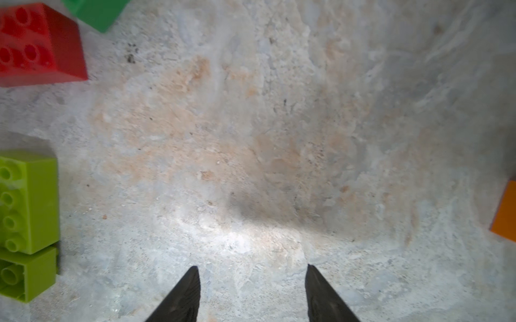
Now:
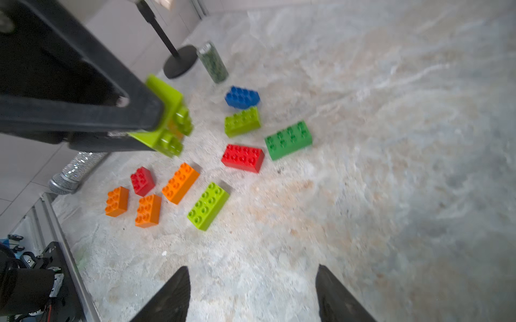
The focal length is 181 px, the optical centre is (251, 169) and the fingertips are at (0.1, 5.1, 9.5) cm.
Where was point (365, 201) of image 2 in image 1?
[312, 69]
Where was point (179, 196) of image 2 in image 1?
out of view
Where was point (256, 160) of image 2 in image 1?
[50, 49]
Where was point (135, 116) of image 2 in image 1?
out of view
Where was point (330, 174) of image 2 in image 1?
[237, 26]
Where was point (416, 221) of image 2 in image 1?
[394, 78]
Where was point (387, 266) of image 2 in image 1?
[353, 171]
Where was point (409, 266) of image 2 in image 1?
[383, 160]
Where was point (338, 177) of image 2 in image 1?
[254, 30]
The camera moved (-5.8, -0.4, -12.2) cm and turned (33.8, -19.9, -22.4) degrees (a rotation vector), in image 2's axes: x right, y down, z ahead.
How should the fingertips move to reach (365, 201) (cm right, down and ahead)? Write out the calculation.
Match in image 1: (312, 69)
Lens distortion: small
With the camera's turn undone = (312, 69) rotated by (-33.8, 19.9, 22.4) degrees = (402, 222)
Parallax in x = 402 - 365 = 37 px
Pixels from centre = 402 - 251 = 151 px
Depth = (focal length · move right - pixels from centre · move ahead) / parallax = (181 · (-5.8) - 151 · (-12.2)) / 37 = (-1049.8 - (-1842.2)) / 37 = 792.4 / 37 = 21.4 cm
Right of the camera ≈ 13.6 cm
Down from the camera ≈ 3.6 cm
From the fingertips = (right, down, depth) - fingertips = (13.6, 3.6, 21.4) - (0.1, 5.1, 9.5) = (13.5, -1.5, 11.9) cm
Between the fingers? no
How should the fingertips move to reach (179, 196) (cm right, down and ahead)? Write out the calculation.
Match in image 1: out of view, so can't triangulate
Depth ≈ 32.2 cm
Right of the camera ≈ -12.8 cm
Down from the camera ≈ 4.6 cm
From the fingertips = (right, down, depth) - fingertips = (-12.8, 4.6, 32.2) - (0.1, 5.1, 9.5) = (-12.9, -0.5, 22.7) cm
Between the fingers? no
